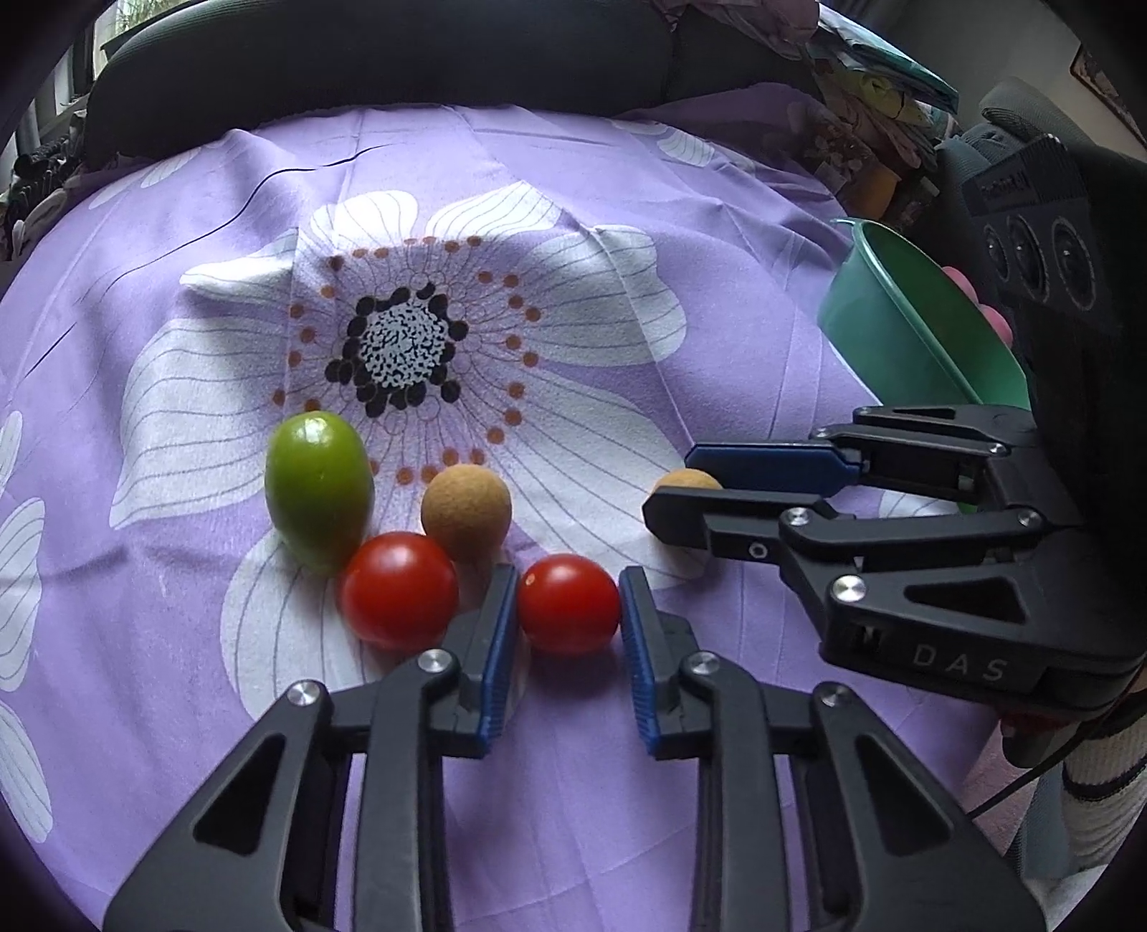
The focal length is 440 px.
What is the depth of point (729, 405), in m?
0.166
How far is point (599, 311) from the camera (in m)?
0.164
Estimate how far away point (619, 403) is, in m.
0.161
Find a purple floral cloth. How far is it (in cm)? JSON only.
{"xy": [716, 214], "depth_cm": 26.6}
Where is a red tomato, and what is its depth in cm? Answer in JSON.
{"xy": [568, 604], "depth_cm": 10.3}
